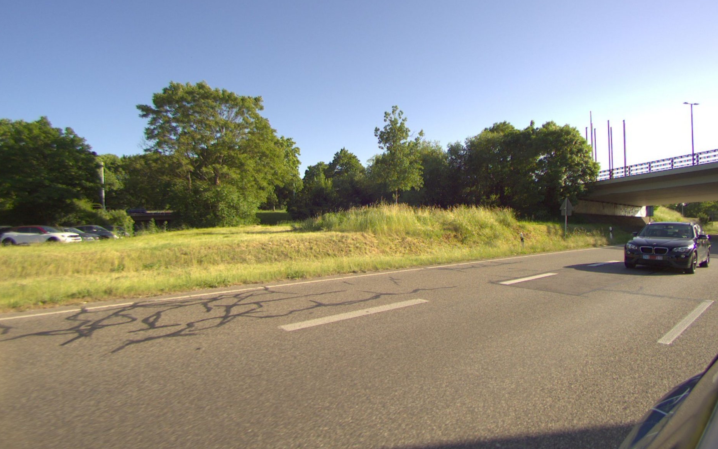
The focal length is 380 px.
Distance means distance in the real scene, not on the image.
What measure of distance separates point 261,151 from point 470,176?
1136 inches

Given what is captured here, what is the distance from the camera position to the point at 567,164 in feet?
141

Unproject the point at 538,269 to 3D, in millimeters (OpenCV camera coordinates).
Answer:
(5544, 1333, 11899)

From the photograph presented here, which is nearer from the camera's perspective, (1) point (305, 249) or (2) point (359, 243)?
(1) point (305, 249)

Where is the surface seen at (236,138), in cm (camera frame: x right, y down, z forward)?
(-1418, -961, 4406)

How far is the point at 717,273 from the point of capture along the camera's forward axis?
11154mm

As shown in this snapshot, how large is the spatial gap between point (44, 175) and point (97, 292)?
41.2 m

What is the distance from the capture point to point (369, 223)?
19.1 metres

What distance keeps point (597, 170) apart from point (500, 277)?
42.4 meters

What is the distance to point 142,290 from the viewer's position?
307 inches

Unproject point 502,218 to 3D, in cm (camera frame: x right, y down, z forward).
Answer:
(1062, -41, 2841)

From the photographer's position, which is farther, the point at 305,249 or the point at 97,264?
the point at 305,249

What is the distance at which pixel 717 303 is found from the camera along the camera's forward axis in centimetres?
704

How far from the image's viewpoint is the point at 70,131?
40.7 meters

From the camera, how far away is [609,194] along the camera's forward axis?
51.8 m

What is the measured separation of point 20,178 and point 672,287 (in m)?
49.5

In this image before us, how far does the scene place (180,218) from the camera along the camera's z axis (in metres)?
38.9

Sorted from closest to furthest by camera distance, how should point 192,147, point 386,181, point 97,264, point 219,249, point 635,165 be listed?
point 97,264 → point 219,249 → point 386,181 → point 192,147 → point 635,165

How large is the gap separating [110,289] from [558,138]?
47116 millimetres

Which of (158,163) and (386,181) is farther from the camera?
(158,163)

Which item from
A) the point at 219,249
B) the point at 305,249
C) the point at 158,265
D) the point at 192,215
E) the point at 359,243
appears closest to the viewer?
the point at 158,265

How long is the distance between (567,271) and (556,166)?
1446 inches

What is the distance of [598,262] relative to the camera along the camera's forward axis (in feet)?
44.9
